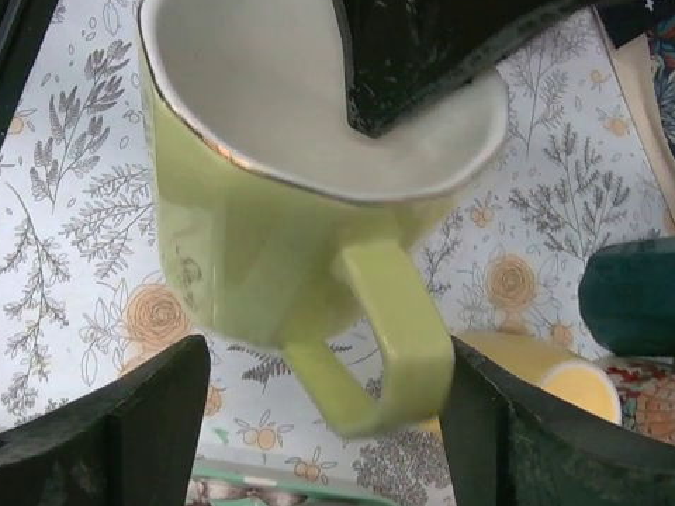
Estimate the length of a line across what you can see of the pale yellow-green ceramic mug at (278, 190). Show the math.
Actual span ≈ 7.3 cm
Edges: (156, 199), (472, 176)
Apparent span = √((472 - 156)² + (199 - 176)²) = 317 px
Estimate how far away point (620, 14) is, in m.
0.400
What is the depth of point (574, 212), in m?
0.405
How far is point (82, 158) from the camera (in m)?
0.323
